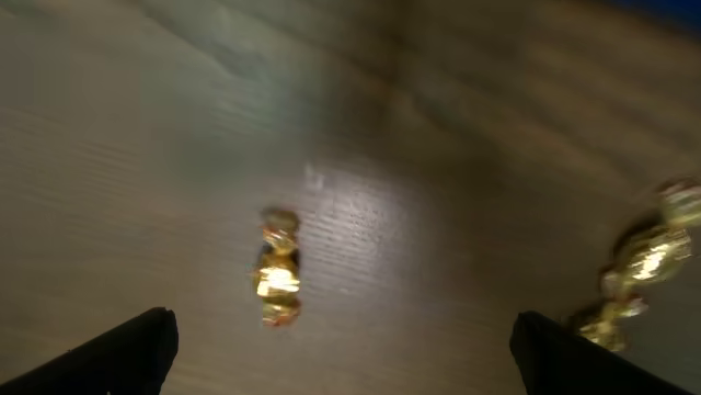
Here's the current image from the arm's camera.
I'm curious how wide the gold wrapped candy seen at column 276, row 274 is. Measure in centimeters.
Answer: 2
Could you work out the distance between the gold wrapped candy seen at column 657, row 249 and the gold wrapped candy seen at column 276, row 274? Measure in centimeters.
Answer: 18
